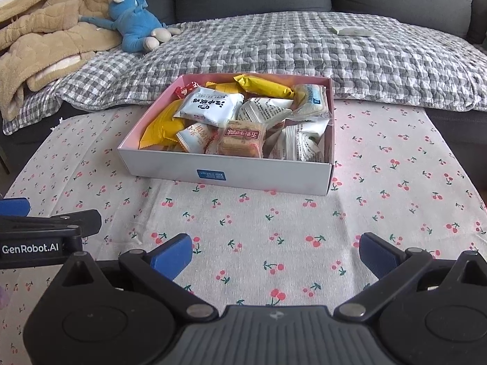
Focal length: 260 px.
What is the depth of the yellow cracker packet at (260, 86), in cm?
35.8
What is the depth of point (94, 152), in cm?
35.9
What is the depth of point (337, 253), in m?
0.221
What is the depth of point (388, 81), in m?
0.393
